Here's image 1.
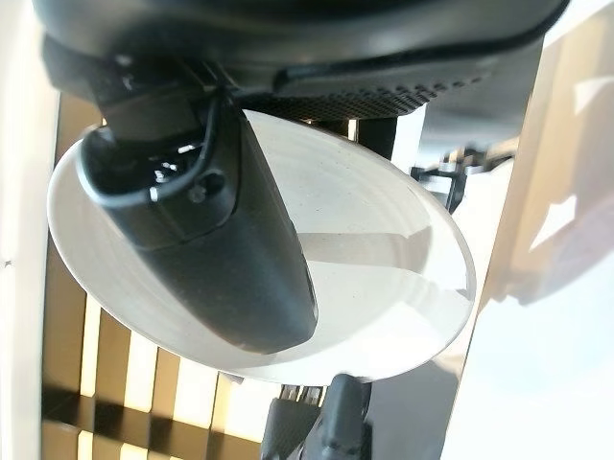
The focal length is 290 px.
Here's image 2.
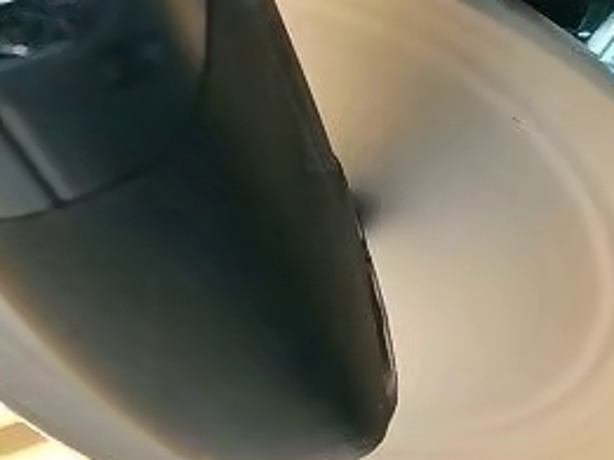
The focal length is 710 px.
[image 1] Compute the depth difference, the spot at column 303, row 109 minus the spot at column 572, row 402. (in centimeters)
-2.4 cm
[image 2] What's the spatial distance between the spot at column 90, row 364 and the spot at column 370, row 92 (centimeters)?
5.3 cm
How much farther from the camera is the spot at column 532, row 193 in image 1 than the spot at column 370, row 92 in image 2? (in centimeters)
2.3 cm
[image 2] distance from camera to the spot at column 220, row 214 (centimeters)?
6.1 cm
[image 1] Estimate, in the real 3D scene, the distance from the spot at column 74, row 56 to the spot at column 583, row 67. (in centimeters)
15.4 cm
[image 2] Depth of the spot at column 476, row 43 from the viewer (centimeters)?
9.0 cm
